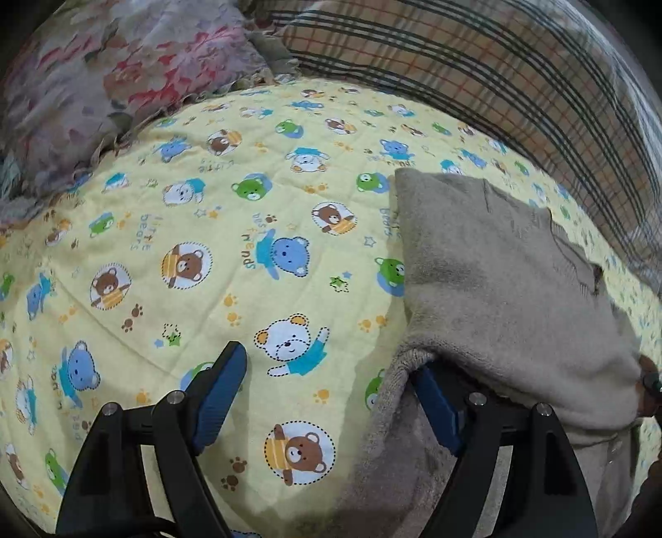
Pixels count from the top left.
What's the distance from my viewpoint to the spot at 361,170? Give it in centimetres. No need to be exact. 19 centimetres
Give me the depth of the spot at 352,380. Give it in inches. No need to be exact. 4 inches
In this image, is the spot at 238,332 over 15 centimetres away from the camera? no
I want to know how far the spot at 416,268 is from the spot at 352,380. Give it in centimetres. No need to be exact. 7 centimetres
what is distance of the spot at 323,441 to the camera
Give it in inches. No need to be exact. 4 inches
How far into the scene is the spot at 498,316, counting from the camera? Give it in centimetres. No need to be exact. 11 centimetres
